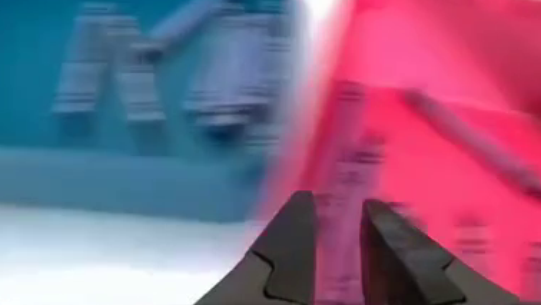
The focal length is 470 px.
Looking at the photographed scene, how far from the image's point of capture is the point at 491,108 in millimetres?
238

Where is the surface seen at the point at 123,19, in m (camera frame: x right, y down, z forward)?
(-0.090, -0.082, 0.287)

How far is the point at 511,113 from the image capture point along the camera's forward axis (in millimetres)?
235

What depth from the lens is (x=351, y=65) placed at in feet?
0.787

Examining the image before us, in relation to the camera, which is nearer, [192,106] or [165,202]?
[165,202]

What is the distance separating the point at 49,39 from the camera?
0.280 meters

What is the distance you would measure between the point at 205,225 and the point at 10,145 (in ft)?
0.365

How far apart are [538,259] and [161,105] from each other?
19.4 centimetres

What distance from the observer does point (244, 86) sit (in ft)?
0.824

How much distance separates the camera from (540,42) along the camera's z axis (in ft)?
0.730

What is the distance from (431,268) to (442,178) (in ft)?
0.517

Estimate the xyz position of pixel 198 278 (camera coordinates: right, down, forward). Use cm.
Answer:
(-3.0, 5.3, 20.0)

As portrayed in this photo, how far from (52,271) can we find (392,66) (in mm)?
191

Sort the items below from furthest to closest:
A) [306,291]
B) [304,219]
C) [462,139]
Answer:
[462,139] → [304,219] → [306,291]

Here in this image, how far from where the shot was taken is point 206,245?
0.684ft

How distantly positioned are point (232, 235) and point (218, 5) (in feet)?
0.501

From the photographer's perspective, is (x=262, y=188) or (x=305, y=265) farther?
(x=262, y=188)

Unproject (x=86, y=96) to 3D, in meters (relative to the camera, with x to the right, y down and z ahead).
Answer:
(-0.099, -0.030, 0.254)

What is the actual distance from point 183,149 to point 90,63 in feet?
0.273

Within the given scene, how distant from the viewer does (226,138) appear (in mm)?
238

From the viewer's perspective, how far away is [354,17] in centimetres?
21.5

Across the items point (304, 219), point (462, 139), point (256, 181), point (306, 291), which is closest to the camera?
point (306, 291)
